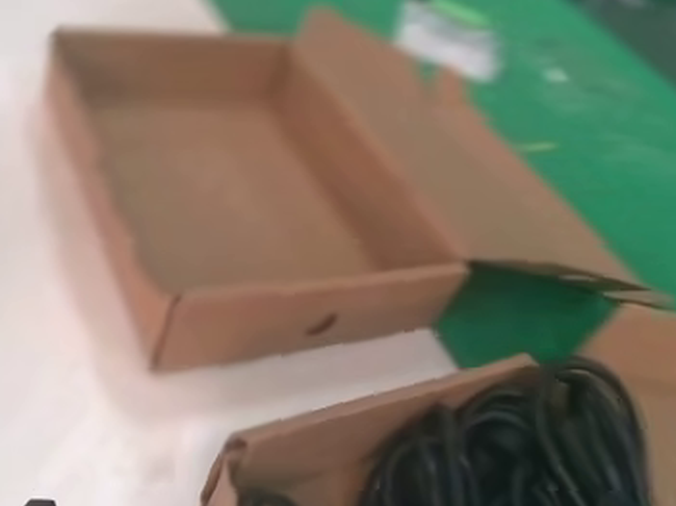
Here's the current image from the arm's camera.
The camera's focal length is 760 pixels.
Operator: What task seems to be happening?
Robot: Packing or unpacking black cables
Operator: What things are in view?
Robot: Two open cardboard boxes, coiled black cables, a white and green surface, a blurry whitish item
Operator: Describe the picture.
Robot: A blurry view shows an open, empty cardboard box beside another cardboard box holding coiled black cables, on a white and green surface.
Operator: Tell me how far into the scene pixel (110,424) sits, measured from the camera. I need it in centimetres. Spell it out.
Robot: thirty-four centimetres
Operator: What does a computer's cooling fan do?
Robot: It moves air to carry heat away from the components.
